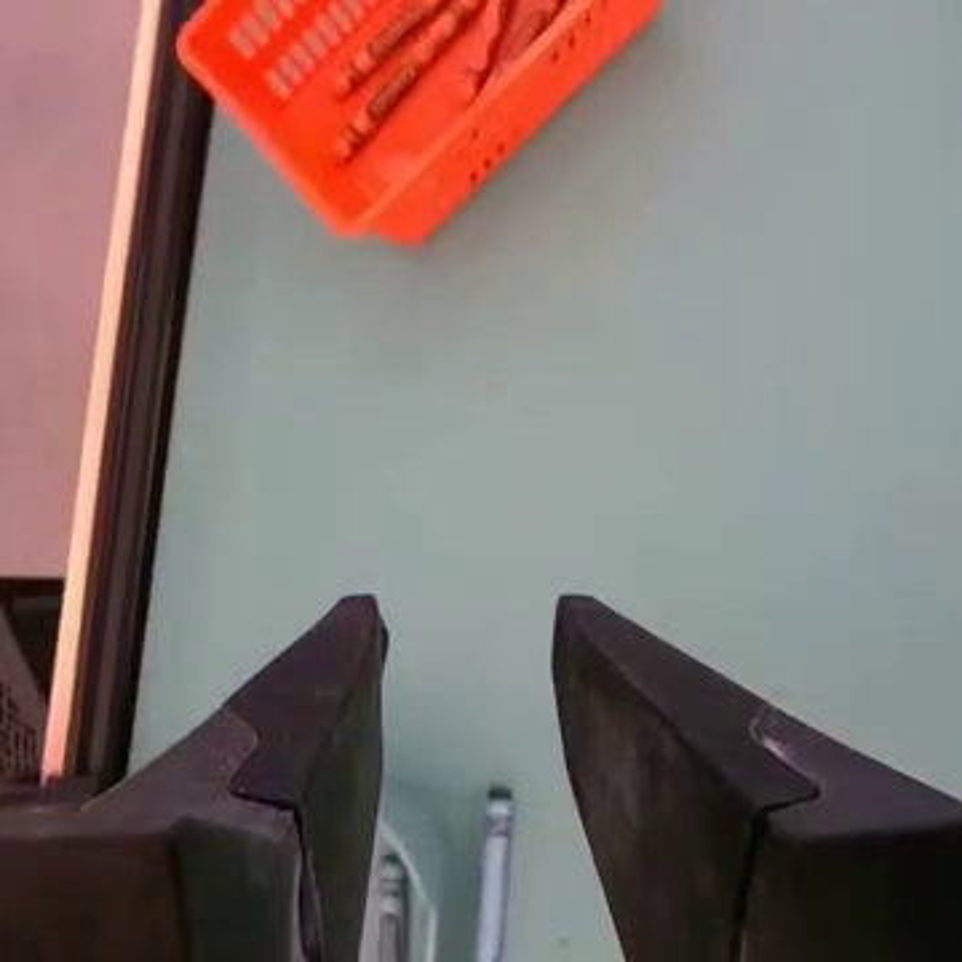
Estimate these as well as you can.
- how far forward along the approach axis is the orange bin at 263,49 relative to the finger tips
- 283 millimeters
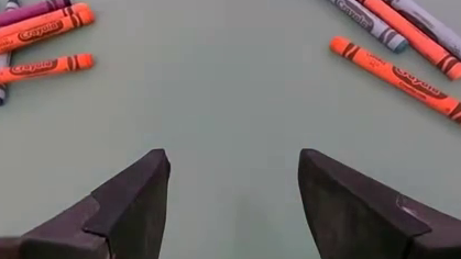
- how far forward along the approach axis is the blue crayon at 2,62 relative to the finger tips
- 126 millimeters
